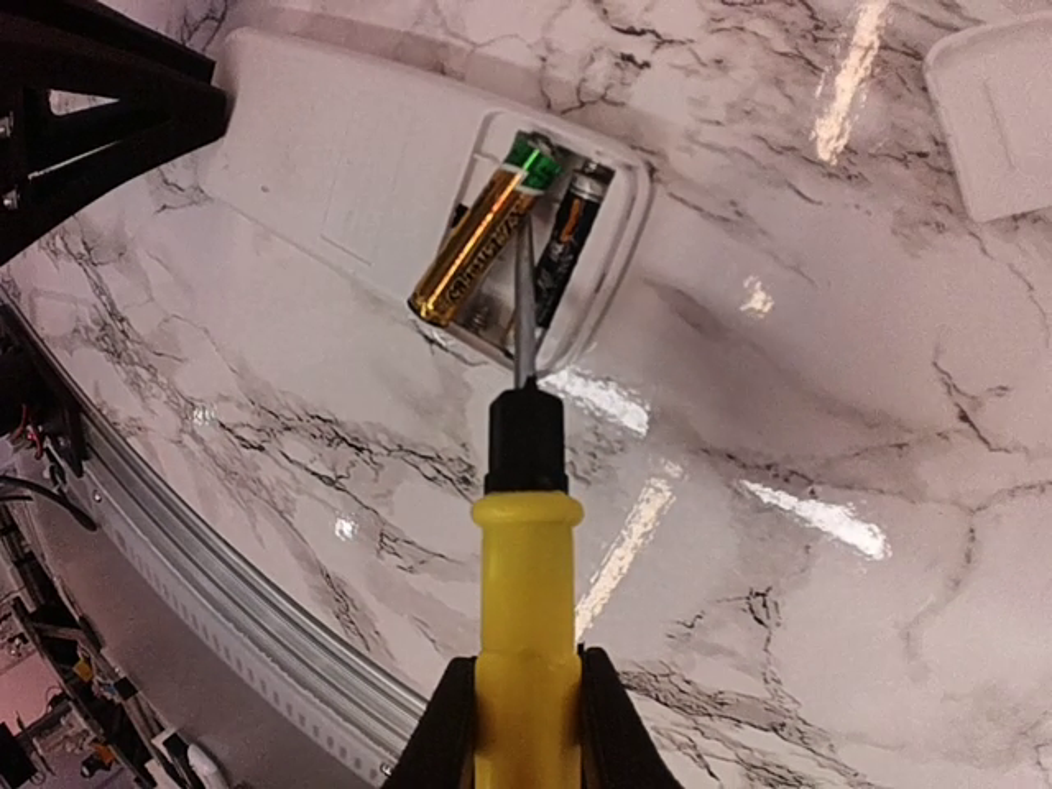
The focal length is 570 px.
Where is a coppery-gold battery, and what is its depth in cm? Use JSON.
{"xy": [531, 168], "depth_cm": 10.3}
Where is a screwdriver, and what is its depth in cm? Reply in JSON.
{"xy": [528, 669], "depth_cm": 7.7}
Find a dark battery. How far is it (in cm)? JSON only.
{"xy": [579, 209], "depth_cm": 10.7}
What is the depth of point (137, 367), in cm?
24.1
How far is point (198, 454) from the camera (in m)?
0.233
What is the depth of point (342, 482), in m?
0.186
